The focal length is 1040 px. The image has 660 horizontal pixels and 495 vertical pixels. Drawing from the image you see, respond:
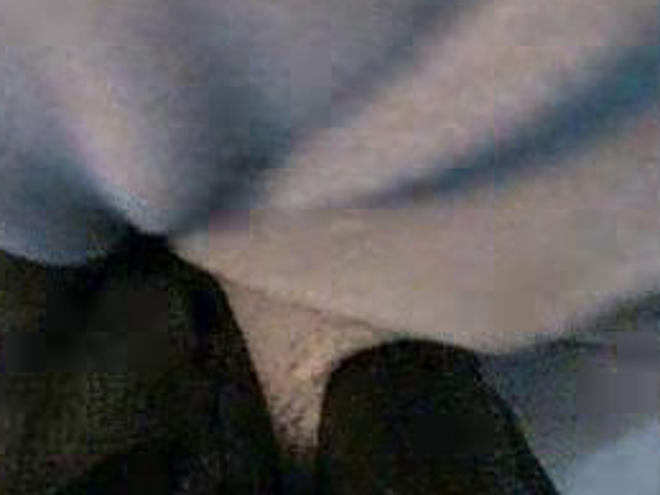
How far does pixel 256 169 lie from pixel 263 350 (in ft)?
0.045

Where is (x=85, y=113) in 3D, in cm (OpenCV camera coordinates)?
(-1.5, -0.8, 6.3)

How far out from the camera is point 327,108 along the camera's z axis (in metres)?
0.066

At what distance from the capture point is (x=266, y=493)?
7.1cm

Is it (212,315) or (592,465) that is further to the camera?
(592,465)

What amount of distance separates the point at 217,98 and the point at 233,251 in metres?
0.015

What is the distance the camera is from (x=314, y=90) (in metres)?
0.065

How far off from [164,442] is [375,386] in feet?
0.050

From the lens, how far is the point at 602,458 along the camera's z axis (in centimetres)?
10.1

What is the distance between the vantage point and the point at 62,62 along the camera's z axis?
6.0 centimetres

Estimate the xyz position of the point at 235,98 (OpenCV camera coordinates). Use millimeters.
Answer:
(-6, -9, 64)

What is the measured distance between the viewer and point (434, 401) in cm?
7.1

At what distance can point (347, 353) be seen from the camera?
75 mm

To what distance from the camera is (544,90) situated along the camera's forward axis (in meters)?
0.063

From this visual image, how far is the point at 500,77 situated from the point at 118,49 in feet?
0.074

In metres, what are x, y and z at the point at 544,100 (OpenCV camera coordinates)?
(0.012, -0.009, 0.063)

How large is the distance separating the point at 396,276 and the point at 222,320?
0.042 ft

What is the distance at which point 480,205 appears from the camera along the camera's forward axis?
0.231 ft

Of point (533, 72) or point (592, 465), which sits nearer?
point (533, 72)
